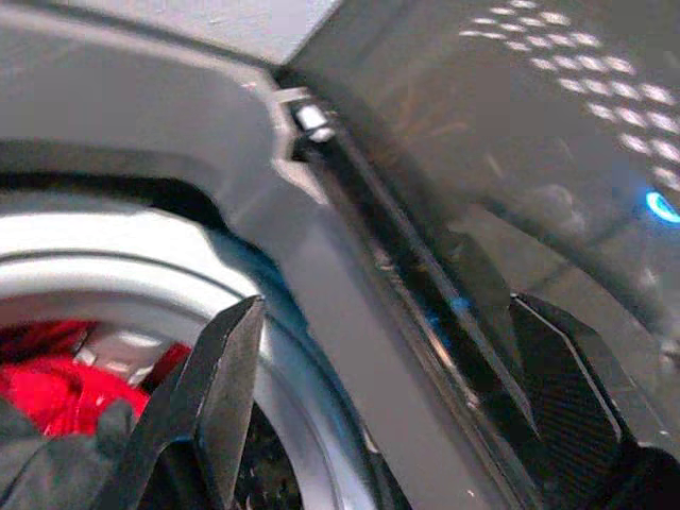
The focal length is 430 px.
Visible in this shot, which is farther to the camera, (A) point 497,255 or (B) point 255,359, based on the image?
(A) point 497,255

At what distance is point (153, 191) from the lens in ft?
1.006

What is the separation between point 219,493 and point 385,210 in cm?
21.5

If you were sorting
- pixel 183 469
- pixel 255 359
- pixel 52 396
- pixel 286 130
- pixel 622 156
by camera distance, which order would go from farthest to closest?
pixel 52 396
pixel 286 130
pixel 622 156
pixel 255 359
pixel 183 469

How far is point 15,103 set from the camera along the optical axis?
20.5cm

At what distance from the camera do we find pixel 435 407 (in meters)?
0.240

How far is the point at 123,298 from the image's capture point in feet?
1.064

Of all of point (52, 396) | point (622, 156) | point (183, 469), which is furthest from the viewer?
point (52, 396)

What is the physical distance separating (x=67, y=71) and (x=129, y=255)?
0.456 ft

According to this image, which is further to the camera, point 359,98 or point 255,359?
point 359,98

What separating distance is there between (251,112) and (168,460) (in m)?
0.253

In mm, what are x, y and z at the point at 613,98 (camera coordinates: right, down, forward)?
(135, -76, 213)

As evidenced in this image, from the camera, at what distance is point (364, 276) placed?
26.8 cm

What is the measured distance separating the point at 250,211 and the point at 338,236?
2.86 inches

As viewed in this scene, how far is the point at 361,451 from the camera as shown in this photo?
34.0 cm

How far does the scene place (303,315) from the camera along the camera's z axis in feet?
1.001

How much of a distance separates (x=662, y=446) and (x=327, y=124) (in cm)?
26.7

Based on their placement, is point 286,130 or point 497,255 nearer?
point 497,255

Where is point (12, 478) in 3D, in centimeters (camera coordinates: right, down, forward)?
(-21.7, 15.0, 27.9)

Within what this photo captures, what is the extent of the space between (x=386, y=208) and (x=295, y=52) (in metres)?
0.140

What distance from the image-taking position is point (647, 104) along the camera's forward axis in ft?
0.674

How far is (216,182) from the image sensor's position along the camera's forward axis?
304 mm

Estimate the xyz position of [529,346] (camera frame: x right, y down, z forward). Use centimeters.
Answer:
(4.3, 2.3, 10.0)
